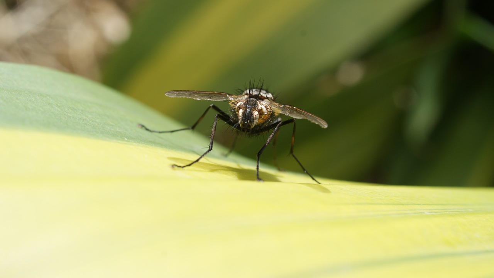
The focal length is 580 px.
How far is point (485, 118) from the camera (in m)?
0.064
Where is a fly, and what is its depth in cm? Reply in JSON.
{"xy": [248, 116], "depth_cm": 4.8}
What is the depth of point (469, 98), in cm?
6.7
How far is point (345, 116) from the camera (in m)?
0.064
